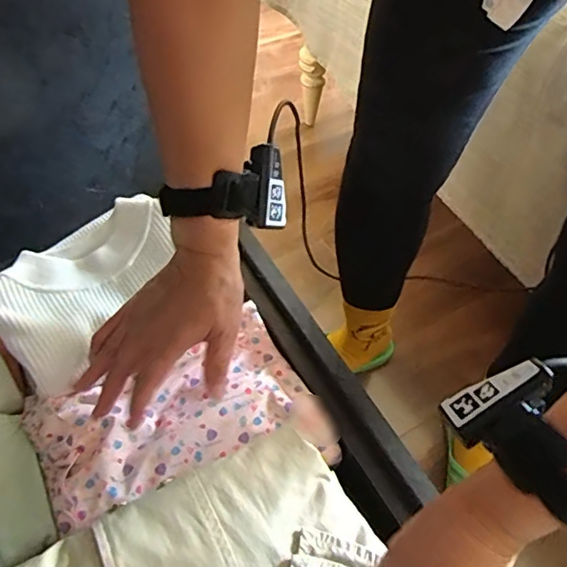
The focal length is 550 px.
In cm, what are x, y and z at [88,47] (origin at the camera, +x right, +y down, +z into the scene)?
(-20.0, -24.3, 56.4)

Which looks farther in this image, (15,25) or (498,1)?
(15,25)

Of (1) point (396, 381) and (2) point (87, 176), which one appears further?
(1) point (396, 381)

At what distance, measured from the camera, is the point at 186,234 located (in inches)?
17.43

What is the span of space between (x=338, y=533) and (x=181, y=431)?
0.153 m

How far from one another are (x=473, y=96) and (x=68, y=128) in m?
0.431

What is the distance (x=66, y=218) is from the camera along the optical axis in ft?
2.200

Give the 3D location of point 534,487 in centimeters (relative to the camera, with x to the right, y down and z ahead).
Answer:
(13.3, 10.8, 29.1)

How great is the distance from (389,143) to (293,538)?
40.7cm

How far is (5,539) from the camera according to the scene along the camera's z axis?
1.436 ft

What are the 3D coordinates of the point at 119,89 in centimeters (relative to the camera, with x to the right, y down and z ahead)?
(-18.5, -21.9, 61.9)

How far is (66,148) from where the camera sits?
62.0cm

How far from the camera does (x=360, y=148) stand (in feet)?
2.041

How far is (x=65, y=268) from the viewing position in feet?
1.723

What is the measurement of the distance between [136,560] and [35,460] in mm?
150

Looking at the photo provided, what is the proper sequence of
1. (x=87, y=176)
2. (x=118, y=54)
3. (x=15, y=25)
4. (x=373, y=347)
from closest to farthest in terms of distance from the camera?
1. (x=15, y=25)
2. (x=118, y=54)
3. (x=87, y=176)
4. (x=373, y=347)

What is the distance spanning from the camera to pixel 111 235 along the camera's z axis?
1.772 feet

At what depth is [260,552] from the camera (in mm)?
397

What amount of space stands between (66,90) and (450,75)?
0.395m

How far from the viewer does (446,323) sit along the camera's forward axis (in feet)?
3.471

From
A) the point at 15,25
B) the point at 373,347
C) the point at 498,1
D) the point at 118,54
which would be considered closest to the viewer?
the point at 498,1

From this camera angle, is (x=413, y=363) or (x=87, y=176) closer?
(x=87, y=176)

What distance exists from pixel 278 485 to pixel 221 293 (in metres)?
0.154
